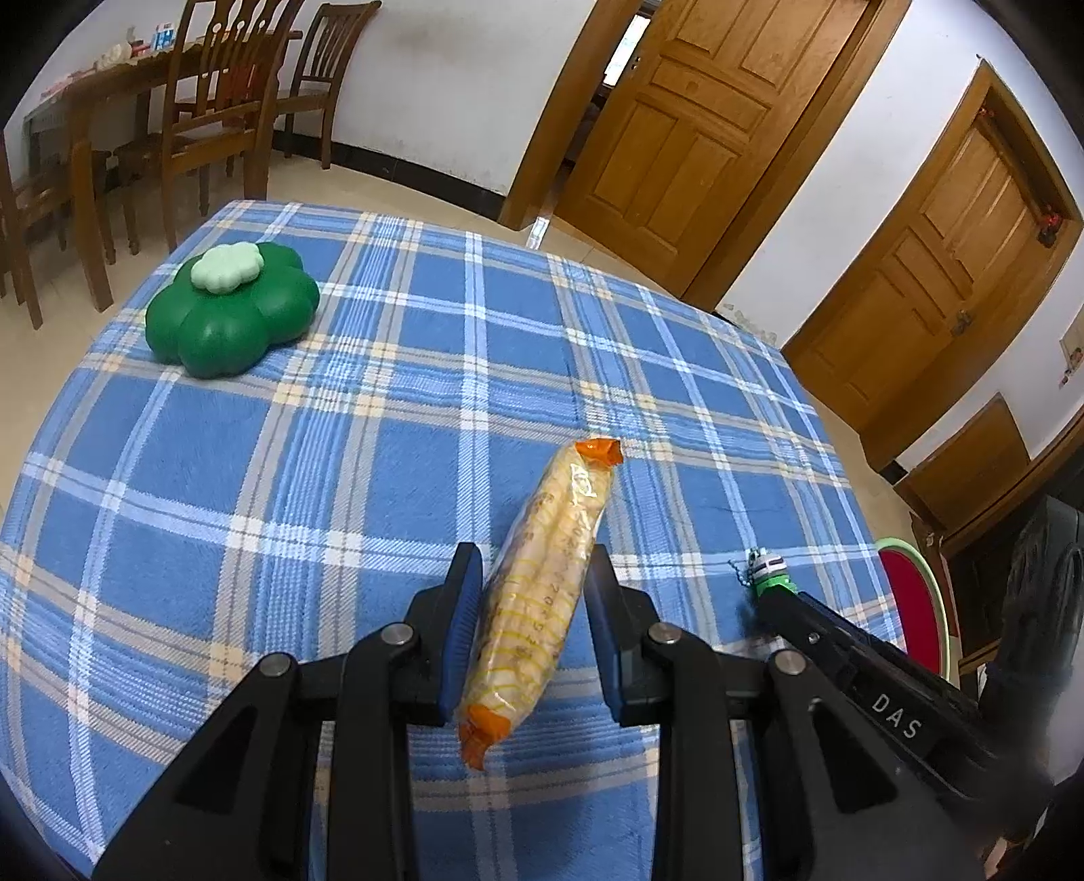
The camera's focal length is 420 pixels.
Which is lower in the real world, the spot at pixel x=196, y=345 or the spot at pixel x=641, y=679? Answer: It's the spot at pixel x=196, y=345.
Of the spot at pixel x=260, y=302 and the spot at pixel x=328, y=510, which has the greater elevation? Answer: The spot at pixel x=260, y=302 is higher.
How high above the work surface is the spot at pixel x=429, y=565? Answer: It's 0.00 meters up.
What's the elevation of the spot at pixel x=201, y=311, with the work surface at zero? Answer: It's 0.03 meters up.
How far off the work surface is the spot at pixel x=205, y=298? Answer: Its height is 0.03 meters.
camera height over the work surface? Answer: It's 0.14 meters up.
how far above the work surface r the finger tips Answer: The drop is 0.03 meters.
